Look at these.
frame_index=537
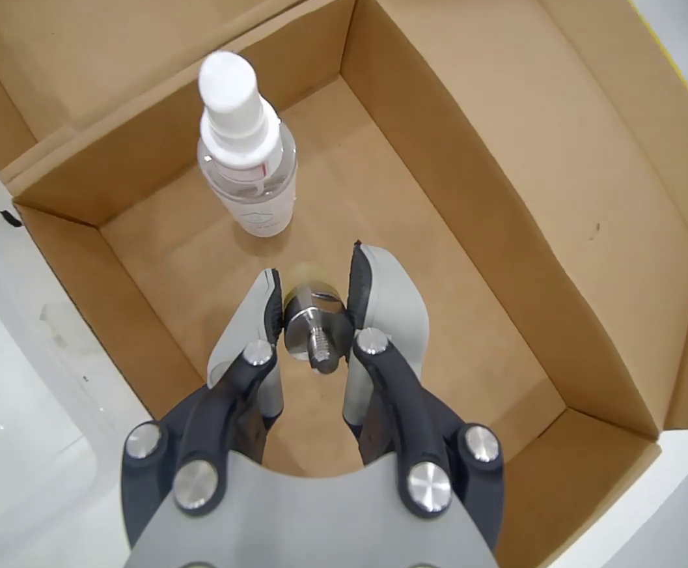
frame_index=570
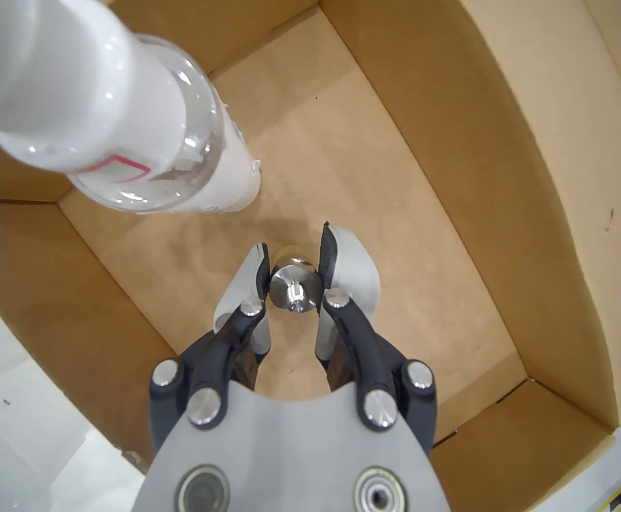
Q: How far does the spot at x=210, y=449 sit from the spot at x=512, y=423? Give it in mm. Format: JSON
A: {"value_mm": 221}
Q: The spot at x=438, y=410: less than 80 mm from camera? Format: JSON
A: {"value": false}
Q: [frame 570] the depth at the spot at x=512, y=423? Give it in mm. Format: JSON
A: {"value_mm": 152}
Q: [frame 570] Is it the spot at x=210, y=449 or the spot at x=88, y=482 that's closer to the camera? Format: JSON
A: {"value": "spot at x=210, y=449"}
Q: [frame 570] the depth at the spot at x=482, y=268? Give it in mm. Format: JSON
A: {"value_mm": 150}
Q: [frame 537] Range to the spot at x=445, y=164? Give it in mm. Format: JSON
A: {"value_mm": 197}
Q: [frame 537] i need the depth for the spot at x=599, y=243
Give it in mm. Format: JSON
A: {"value_mm": 193}
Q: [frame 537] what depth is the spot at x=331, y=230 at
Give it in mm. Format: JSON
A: {"value_mm": 218}
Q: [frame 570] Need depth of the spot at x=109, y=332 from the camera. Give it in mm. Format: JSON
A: {"value_mm": 124}
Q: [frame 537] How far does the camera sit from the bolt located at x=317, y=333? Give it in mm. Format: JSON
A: {"value_mm": 103}
